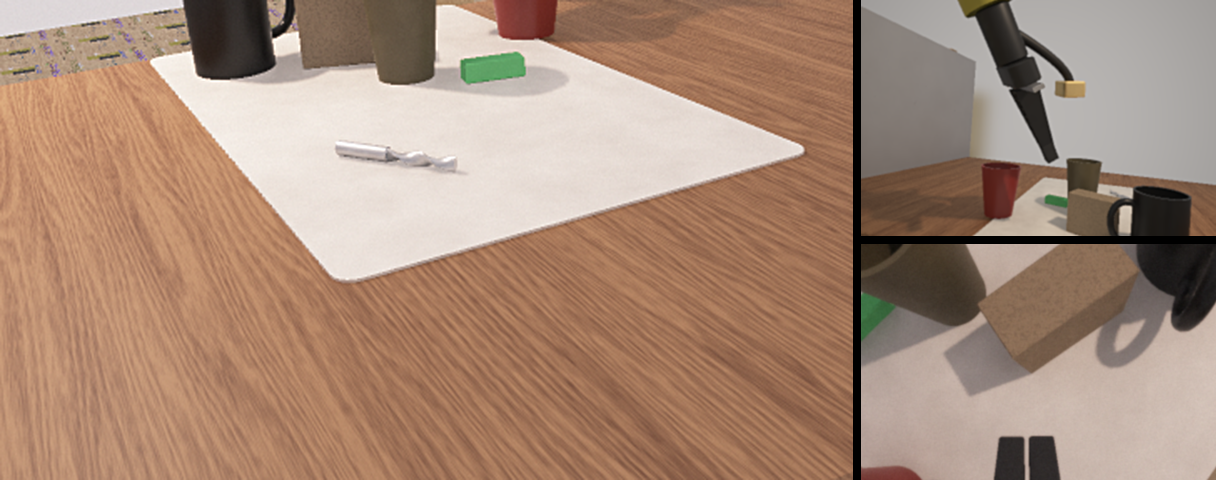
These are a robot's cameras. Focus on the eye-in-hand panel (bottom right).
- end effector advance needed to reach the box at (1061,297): 0.083 meters
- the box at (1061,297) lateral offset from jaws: 0.018 meters right
